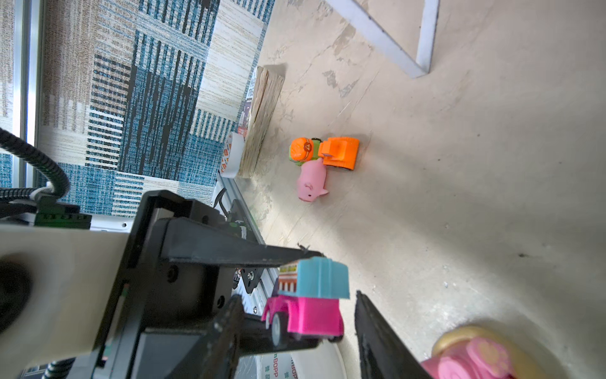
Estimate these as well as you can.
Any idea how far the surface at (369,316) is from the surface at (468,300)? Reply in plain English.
The distance separating the surface at (369,316) and the surface at (468,300) is roughly 9.9 cm.
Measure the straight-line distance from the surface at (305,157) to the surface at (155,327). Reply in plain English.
The straight-line distance between the surface at (305,157) and the surface at (155,327) is 19.2 cm.
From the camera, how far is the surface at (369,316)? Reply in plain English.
From the viewpoint of this photo, the surface at (369,316) is 7.8 cm away.
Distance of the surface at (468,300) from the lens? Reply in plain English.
The distance between the lens and the surface at (468,300) is 13.3 cm.
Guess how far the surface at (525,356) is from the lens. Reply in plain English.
The distance from the camera to the surface at (525,356) comes out to 10.8 cm.
